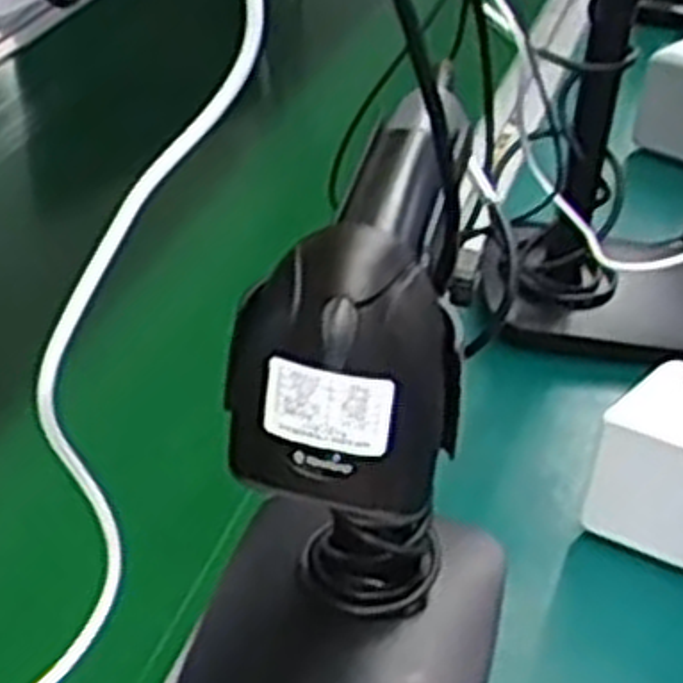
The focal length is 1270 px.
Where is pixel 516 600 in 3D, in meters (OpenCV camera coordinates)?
(0.081, 0.120, 0.587)

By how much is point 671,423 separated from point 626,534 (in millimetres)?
68

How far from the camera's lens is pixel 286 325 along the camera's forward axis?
0.387 m

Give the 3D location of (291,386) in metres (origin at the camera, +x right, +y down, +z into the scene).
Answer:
(-0.015, 0.014, 0.388)

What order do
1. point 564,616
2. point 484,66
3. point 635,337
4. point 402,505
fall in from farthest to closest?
point 635,337 > point 484,66 > point 564,616 > point 402,505

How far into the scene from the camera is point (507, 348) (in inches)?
29.83

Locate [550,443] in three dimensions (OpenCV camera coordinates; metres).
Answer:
(0.115, 0.056, 0.699)

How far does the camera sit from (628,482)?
0.603m

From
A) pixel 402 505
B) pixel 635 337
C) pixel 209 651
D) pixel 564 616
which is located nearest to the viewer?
pixel 402 505

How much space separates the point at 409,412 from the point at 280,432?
4.0 cm

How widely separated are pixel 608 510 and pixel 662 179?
447 millimetres

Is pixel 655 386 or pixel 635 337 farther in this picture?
pixel 635 337

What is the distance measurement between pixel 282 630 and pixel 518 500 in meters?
0.187

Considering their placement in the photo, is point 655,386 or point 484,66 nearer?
point 655,386

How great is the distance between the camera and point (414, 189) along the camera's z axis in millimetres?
416

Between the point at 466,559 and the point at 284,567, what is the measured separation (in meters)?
0.083

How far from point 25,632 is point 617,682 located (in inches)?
10.36

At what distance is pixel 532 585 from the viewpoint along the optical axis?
1.978 ft

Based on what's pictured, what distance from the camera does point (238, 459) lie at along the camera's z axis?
1.347ft

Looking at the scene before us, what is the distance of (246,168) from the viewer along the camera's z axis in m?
1.762

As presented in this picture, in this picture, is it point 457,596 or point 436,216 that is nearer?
point 436,216

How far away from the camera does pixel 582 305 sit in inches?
30.60

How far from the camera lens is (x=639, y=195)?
99.4 centimetres
